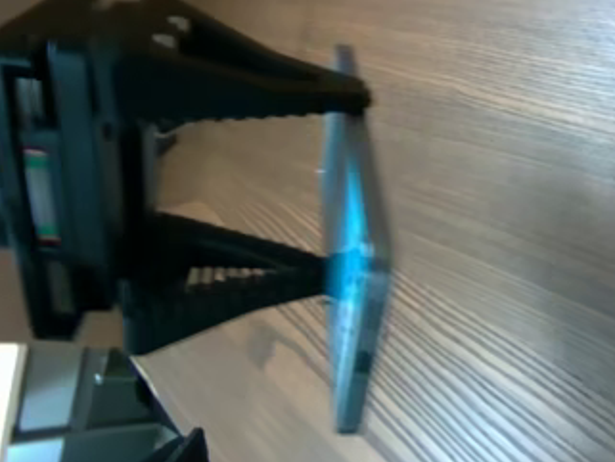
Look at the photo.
closest between the point at column 35, row 110 and the point at column 284, row 148	the point at column 35, row 110
depth reading for the point at column 92, row 96	17.6 centimeters
the point at column 510, row 411 z distance from camera	33.5 centimeters
